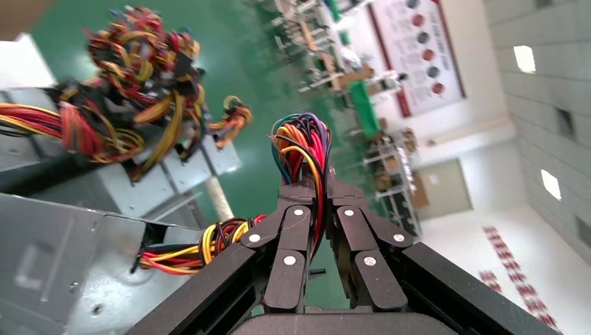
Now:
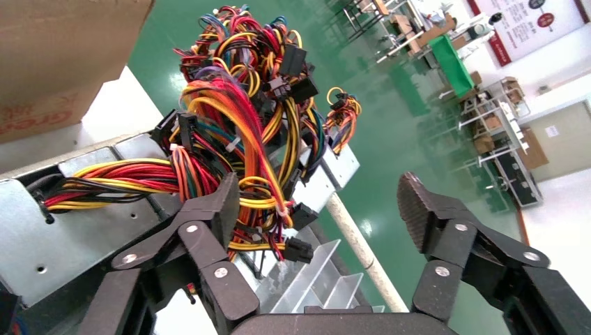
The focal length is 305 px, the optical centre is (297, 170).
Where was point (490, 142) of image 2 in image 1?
[387, 180]
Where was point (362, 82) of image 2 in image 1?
[285, 106]
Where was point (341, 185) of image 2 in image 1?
[218, 173]
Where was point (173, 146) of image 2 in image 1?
[62, 103]
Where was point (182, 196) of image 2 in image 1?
[64, 143]
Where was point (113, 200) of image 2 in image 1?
[0, 132]
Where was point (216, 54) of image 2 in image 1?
[119, 43]
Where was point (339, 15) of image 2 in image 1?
[272, 40]
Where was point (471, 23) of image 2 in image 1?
[384, 76]
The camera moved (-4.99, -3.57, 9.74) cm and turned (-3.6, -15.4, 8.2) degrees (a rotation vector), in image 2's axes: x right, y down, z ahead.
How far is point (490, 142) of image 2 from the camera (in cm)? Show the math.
In image 1: (387, 180)
Lens distortion: small
Corrected for the turn = (387, 180) rotated by (3.6, 15.4, -8.2) degrees = (485, 140)
Disparity in x = 485 - 490 = -5 px, too small to triangulate
Depth by eye ~ 574.5 cm
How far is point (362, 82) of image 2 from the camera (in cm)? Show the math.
In image 1: (285, 106)
Lens distortion: small
Corrected for the turn = (285, 106) rotated by (3.6, 15.4, -8.2) degrees = (357, 80)
Disparity in x = 357 - 362 = -5 px, too small to triangulate
Depth by eye ~ 335.5 cm
